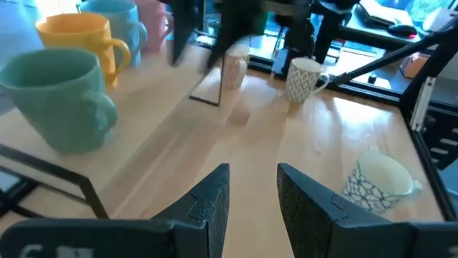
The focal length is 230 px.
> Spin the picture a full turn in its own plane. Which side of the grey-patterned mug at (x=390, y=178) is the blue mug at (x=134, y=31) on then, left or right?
Left.
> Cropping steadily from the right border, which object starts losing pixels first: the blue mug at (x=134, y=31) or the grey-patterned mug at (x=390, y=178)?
The grey-patterned mug.
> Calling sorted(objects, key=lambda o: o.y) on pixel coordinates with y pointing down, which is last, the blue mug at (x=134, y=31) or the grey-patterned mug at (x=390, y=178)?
The grey-patterned mug.
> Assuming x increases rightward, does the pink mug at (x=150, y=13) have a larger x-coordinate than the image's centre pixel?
No.
